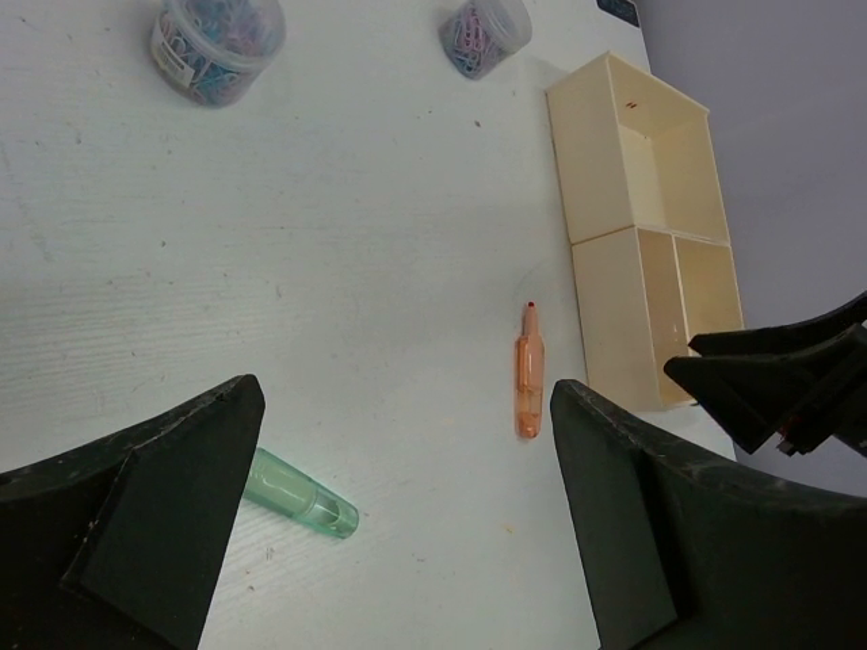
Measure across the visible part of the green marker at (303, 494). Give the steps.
Real size: about 2.4 cm
Edge pixels: (293, 519), (311, 478)
Size in the image = sqrt((311 - 293)^2 + (519 - 478)^2) = 45 px
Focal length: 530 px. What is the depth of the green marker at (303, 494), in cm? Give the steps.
Depth = focal length * real size / size in the image = 530 * 2.4 / 45 = 28.3 cm
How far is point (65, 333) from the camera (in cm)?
25.0
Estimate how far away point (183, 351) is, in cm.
28.4
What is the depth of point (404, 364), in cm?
37.8
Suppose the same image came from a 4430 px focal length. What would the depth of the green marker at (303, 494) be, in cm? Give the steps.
Depth = focal length * real size / size in the image = 4430 * 2.4 / 45 = 236.3 cm
